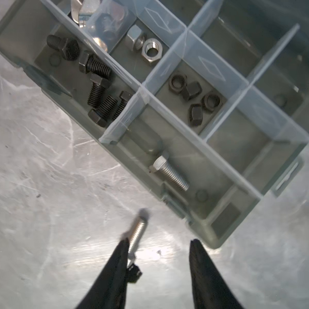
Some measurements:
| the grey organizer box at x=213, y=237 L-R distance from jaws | Right 6 cm. |
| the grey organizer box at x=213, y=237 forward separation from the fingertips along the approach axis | 6 cm. |
